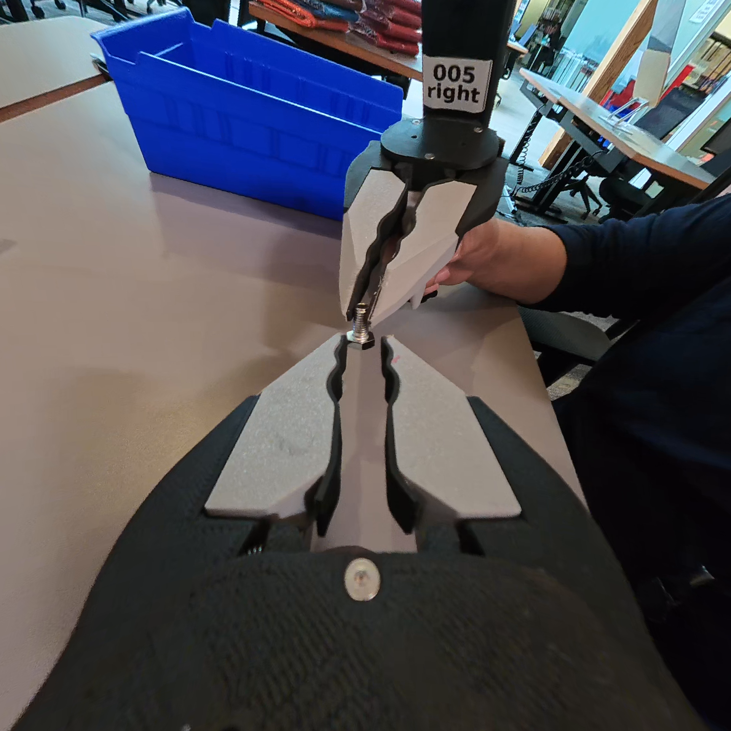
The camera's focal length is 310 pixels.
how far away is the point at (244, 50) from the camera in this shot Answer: About 0.390 m from the camera.
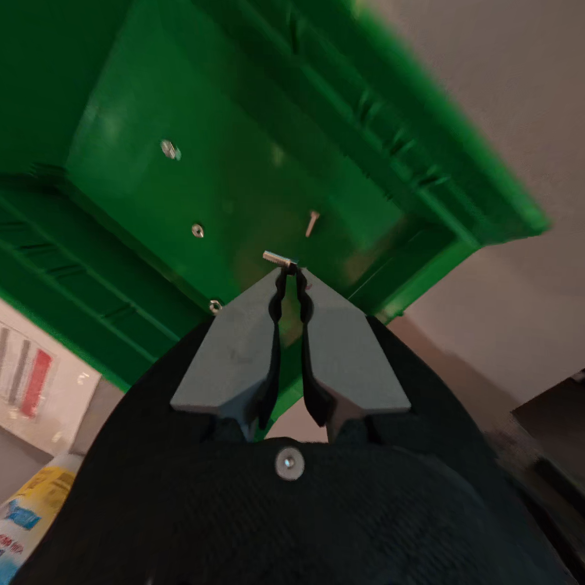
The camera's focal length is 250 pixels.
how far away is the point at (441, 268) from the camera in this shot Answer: About 0.155 m from the camera.
